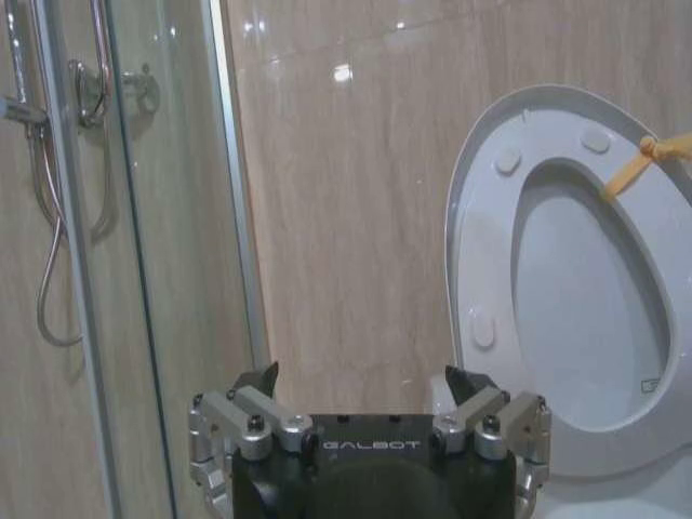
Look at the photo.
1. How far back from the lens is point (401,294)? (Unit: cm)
83.3
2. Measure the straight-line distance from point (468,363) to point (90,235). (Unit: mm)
502
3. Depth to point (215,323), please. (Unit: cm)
73.4
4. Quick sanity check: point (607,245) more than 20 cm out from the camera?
yep
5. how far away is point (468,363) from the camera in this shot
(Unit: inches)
19.3
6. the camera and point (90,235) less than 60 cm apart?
yep
